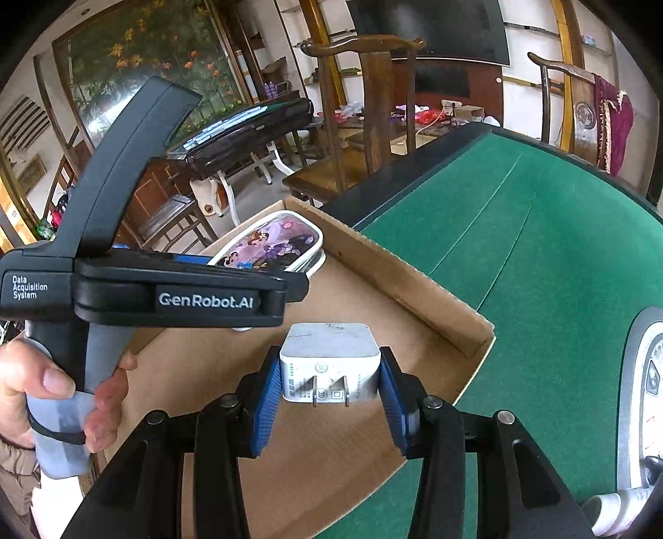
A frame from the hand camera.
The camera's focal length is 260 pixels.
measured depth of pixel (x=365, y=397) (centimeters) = 10.7
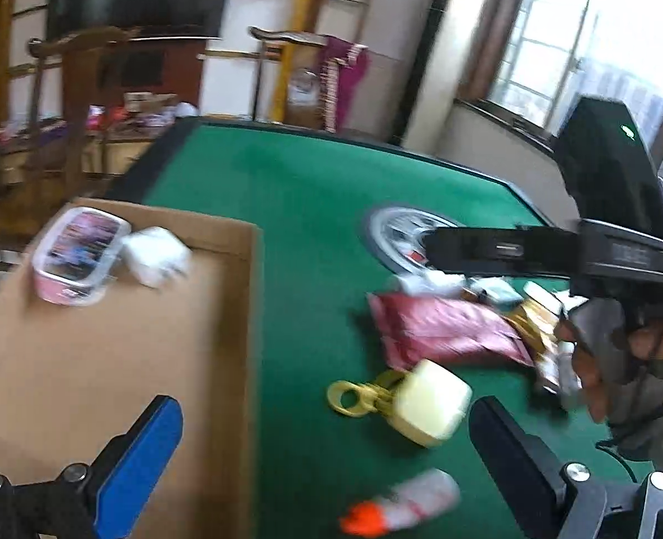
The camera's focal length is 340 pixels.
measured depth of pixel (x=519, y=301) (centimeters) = 39.5
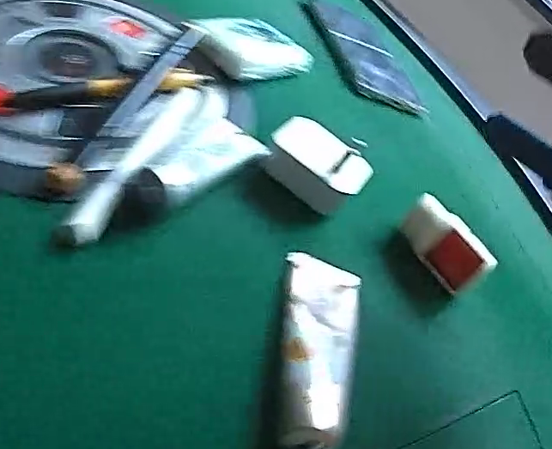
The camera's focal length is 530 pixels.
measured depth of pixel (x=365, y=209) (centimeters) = 31.9
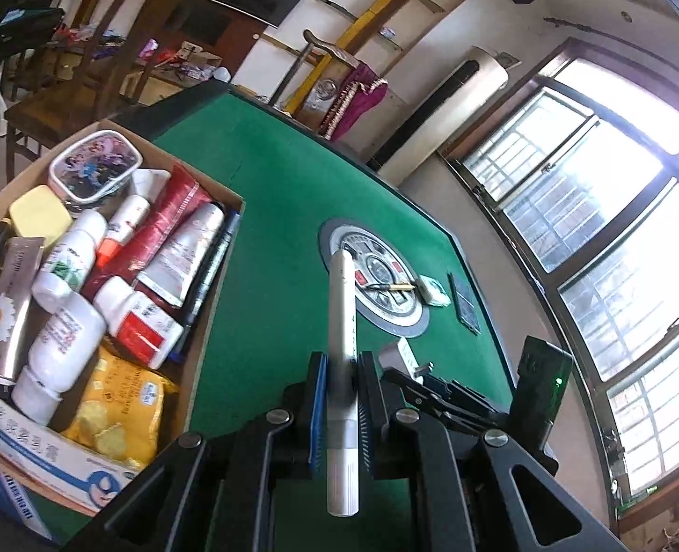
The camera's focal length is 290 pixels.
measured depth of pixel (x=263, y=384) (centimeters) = 22.2
